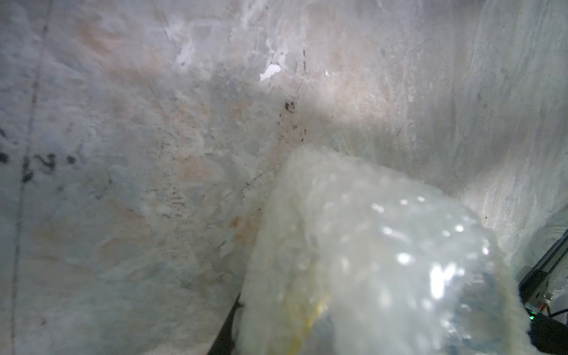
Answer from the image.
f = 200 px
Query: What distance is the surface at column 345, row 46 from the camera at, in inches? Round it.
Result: 4 in
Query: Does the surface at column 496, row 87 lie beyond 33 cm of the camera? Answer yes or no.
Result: no
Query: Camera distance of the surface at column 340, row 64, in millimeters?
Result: 108 mm
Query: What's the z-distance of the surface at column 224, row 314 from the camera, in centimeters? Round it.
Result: 10 cm
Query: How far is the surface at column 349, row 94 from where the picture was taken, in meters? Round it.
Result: 0.11 m
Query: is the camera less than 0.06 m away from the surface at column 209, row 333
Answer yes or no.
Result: no
